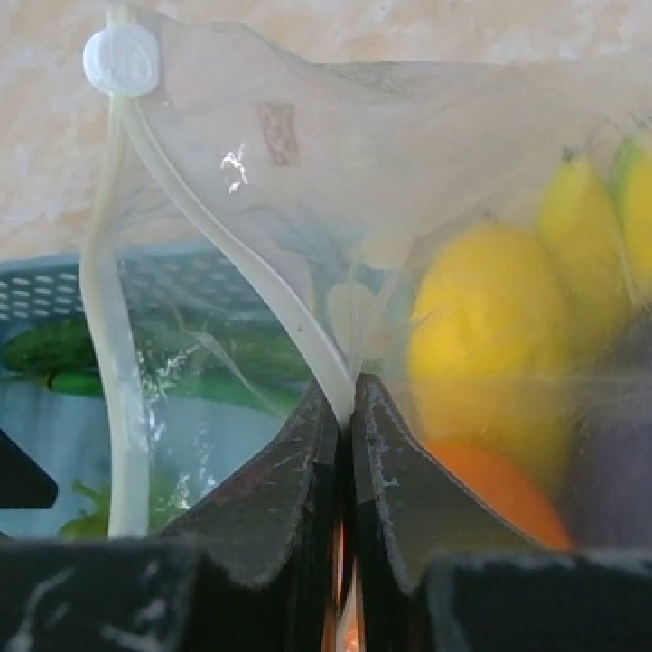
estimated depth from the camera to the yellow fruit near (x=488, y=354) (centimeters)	25.8
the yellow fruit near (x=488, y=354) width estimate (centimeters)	5.6
